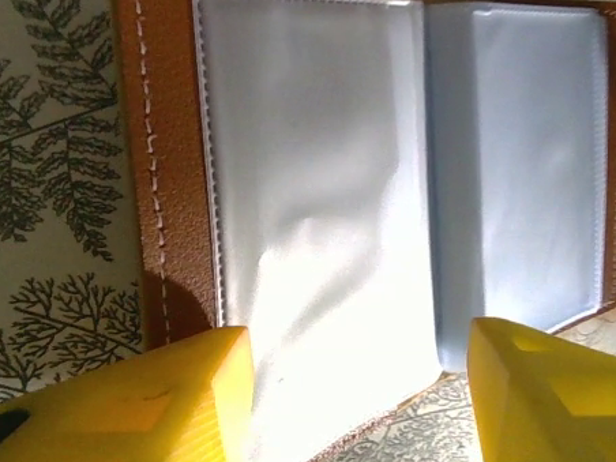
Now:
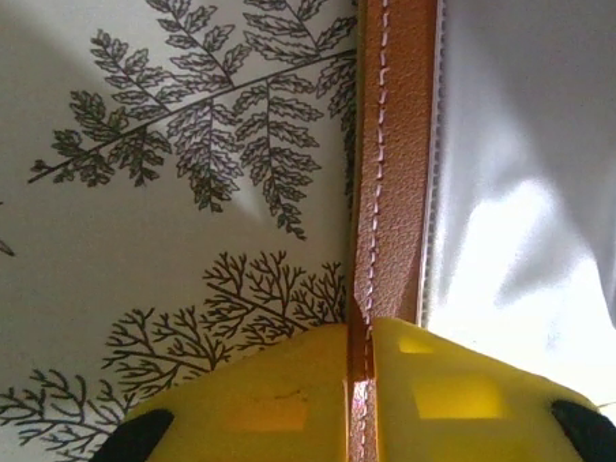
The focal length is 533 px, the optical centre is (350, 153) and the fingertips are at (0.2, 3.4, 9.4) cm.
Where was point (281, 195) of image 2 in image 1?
[85, 223]
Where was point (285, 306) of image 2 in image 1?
[96, 322]
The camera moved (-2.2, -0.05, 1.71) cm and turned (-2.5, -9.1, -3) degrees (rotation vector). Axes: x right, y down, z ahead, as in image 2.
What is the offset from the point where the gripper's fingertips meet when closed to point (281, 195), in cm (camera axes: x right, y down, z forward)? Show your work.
In image 1: (85, 223)
Lens distortion: small
With the camera's turn undone = (85, 223) rotated by (2.5, 9.1, 3) degrees = (182, 185)
Shift in x = 182 - 281 = -99 px
Pixels from centre = 182 - 350 = -168 px
Depth = (focal length · move right - pixels from centre · move ahead) / shift = (533 · (-2.2) - (-168) · 1.71) / (-99) = (-1172.6 - (-287.28)) / (-99) = -885.32 / (-99) = 8.9 cm
Right of the camera = (x - centre x) · depth / focal length = (281 - 350) · 8.9 / 533 = -1.2 cm
Down from the camera = (y - centre y) · depth / focal length = (195 - 153) · 8.9 / 533 = 0.7 cm
Offset = (right, down, depth) - fingertips = (-1.2, 0.7, 8.9) - (0.2, 3.4, 9.4) = (-1.4, -2.7, -0.5) cm
Between the fingers? no
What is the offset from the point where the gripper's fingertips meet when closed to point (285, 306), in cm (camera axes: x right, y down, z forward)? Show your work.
In image 1: (96, 322)
Lens distortion: small
With the camera's turn undone = (96, 322) rotated by (2.5, 9.1, 3) degrees = (188, 277)
Shift in x = 188 - 285 = -97 px
Pixels from centre = 188 - 350 = -162 px
Depth = (focal length · move right - pixels from centre · move ahead) / shift = (533 · (-2.2) - (-162) · 1.71) / (-97) = (-1172.6 - (-277.02)) / (-97) = -895.58 / (-97) = 9.2 cm
Right of the camera = (x - centre x) · depth / focal length = (285 - 350) · 9.2 / 533 = -1.1 cm
Down from the camera = (y - centre y) · depth / focal length = (306 - 153) · 9.2 / 533 = 2.6 cm
Offset = (right, down, depth) - fingertips = (-1.1, 2.6, 9.2) - (0.2, 3.4, 9.4) = (-1.3, -0.8, -0.2) cm
Between the fingers? yes
